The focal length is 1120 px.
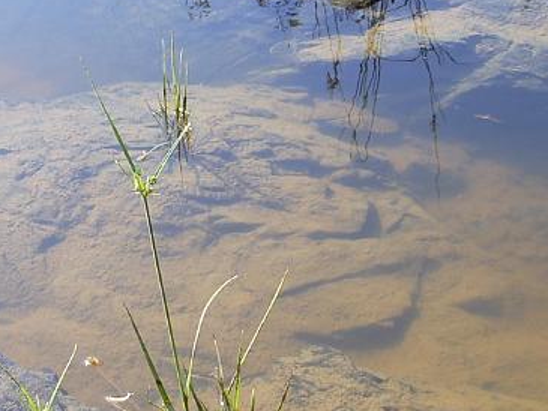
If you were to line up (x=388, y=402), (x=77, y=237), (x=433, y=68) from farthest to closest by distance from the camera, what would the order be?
(x=433, y=68)
(x=77, y=237)
(x=388, y=402)

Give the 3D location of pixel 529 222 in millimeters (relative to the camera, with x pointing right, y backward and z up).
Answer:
(623, -2790, -41)

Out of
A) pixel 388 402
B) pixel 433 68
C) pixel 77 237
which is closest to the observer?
pixel 388 402

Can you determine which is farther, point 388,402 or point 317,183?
point 317,183

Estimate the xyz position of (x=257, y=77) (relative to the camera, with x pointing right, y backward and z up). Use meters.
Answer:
(-0.05, -3.45, 0.40)

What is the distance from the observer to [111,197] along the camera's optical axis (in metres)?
2.89

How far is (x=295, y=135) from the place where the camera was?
3.14m

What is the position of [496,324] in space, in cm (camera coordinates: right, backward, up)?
(49, -251, -26)

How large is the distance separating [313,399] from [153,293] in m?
0.50

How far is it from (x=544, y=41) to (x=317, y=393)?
1636 millimetres

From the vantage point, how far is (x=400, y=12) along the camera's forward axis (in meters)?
3.75

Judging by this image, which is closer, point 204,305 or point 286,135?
point 204,305

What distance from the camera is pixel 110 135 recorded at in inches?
123

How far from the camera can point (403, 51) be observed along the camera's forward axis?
3.52m

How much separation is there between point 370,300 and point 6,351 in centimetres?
82

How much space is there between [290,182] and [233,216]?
0.67ft

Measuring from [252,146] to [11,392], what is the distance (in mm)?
1064

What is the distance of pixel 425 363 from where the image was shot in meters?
2.43

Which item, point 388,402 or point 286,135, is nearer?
point 388,402

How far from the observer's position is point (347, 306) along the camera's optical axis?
2573 mm

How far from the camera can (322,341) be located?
2.49m

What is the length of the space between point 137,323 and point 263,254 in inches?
15.1

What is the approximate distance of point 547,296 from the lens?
8.47ft
